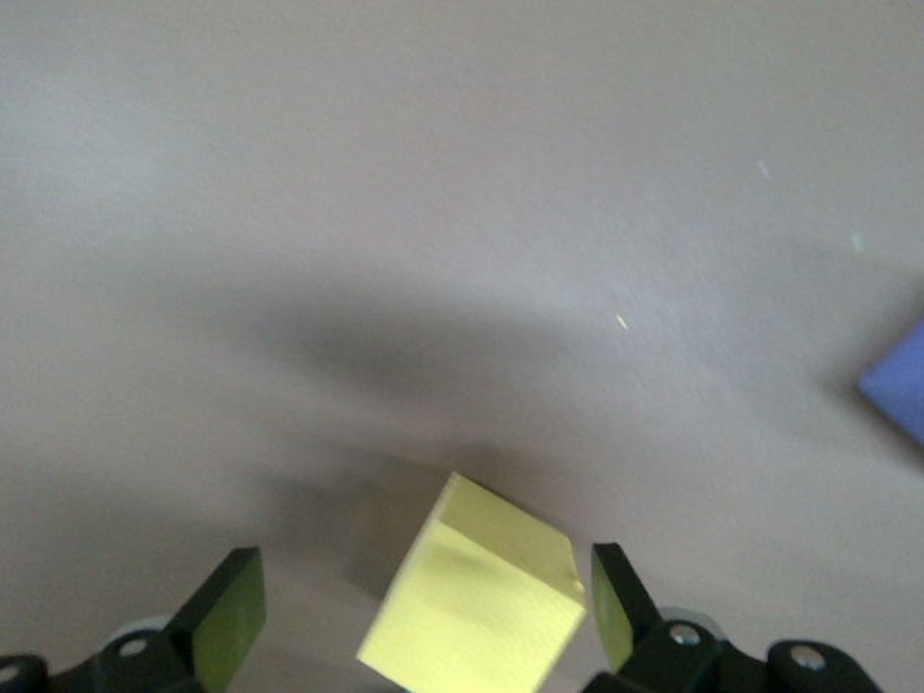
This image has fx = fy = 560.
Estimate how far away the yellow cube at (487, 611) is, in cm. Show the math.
True span: about 6.4 cm
Endpoints: (401, 564), (560, 652)
Span in pixels = sqrt((560 - 401)^2 + (652 - 564)^2) = 182 px
Depth = focal length * true span / span in pixels = 560 * 6.4 / 182 = 19.7 cm
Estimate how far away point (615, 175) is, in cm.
24.3
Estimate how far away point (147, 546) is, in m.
0.271
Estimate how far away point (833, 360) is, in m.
0.238
